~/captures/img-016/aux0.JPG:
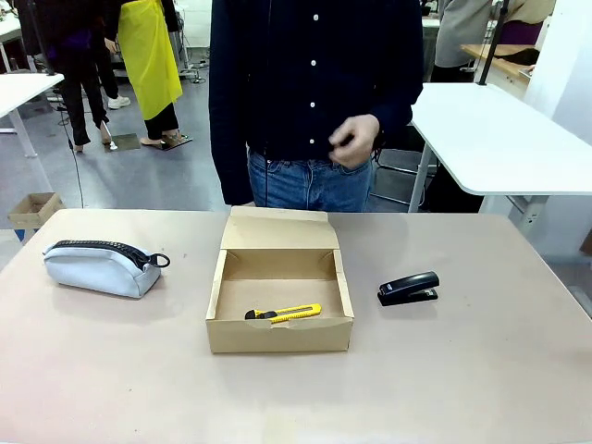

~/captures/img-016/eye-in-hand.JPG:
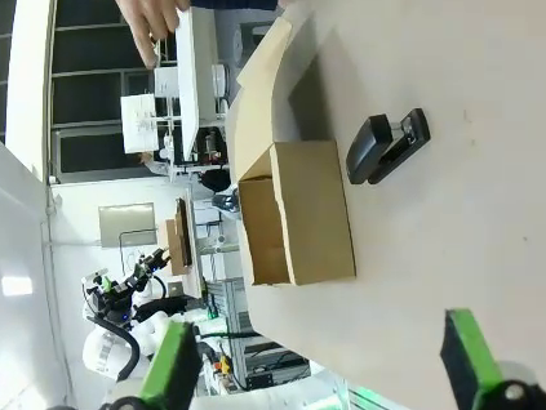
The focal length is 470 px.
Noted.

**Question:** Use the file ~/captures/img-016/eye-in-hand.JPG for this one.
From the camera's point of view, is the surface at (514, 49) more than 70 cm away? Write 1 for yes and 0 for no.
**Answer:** 0

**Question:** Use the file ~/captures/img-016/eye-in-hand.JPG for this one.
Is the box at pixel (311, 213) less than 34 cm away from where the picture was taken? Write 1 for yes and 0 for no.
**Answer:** 0

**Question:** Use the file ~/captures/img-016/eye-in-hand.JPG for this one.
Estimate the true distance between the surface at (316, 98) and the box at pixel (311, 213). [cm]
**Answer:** 17.7

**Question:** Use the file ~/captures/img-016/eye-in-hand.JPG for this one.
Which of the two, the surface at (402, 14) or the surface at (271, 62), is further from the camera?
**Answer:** surface at (271, 62)

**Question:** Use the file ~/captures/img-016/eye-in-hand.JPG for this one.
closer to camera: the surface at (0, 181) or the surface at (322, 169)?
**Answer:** surface at (322, 169)

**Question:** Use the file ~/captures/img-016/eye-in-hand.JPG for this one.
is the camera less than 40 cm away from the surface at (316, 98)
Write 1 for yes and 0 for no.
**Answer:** 0

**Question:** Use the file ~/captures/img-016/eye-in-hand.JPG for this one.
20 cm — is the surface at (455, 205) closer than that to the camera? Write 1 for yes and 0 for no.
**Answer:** 0

